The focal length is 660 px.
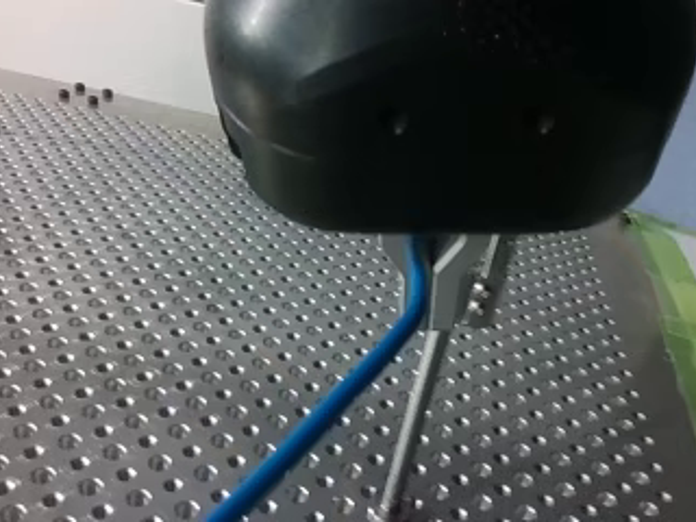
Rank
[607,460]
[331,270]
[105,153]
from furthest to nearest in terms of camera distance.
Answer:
[105,153] > [331,270] > [607,460]

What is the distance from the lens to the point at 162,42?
1.14 meters

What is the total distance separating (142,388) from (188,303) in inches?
3.03

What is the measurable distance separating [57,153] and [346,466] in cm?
38.5

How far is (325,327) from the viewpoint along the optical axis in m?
0.39

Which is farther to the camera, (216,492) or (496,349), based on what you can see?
(496,349)

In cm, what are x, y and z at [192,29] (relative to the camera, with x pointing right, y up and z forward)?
(-25.5, 38.1, 112.0)

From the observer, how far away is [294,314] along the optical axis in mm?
398

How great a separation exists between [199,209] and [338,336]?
6.96 inches

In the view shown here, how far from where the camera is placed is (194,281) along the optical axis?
0.41m

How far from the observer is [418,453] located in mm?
311

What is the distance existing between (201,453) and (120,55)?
40.14 inches

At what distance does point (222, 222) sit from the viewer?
0.49 metres

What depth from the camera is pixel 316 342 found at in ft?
1.24

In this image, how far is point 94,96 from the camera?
2.198 ft

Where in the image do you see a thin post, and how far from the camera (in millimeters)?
[407,433], 251 millimeters

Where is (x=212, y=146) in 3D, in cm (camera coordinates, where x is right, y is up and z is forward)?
(-12.4, 10.4, 61.7)

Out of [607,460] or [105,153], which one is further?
[105,153]
